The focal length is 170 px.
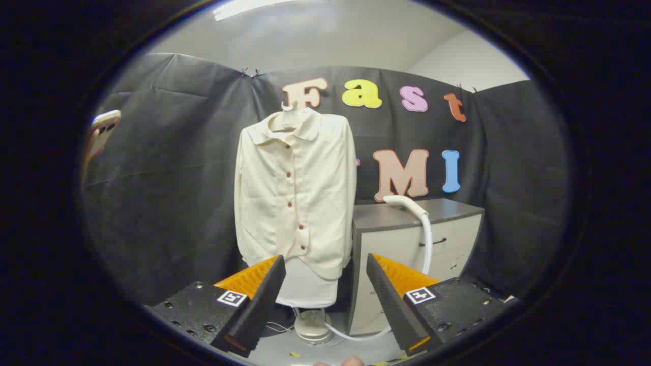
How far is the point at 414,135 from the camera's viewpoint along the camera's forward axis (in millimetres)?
811

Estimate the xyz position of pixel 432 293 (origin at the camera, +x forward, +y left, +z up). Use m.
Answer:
(0.063, -0.059, -0.069)

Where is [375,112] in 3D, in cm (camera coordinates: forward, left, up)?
(80.5, -25.7, 49.3)

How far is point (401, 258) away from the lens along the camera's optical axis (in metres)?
0.445

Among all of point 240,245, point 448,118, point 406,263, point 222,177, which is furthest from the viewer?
point 448,118

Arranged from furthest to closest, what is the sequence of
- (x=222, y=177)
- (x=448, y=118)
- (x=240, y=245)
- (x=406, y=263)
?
(x=448, y=118), (x=222, y=177), (x=240, y=245), (x=406, y=263)

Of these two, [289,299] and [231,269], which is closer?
[289,299]

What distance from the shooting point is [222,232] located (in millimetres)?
558

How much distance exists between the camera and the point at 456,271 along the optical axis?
0.467 metres

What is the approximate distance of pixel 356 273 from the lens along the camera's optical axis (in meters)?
0.453

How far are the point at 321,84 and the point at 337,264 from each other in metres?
1.009

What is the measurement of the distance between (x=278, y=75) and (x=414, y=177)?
1089 millimetres

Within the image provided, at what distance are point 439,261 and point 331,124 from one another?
661mm

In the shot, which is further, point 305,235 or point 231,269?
point 231,269

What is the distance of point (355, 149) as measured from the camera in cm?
82.6

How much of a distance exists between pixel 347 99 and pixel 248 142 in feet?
2.030

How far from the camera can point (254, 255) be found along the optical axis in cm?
47.1

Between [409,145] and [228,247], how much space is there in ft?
3.484

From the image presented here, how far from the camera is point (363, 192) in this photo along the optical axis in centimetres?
84.9

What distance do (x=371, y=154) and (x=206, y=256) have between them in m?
0.937

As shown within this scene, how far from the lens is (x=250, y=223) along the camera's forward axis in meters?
0.479

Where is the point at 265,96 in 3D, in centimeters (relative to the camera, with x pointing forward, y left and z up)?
(78.8, 37.9, 63.1)

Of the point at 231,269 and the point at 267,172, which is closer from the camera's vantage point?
the point at 267,172
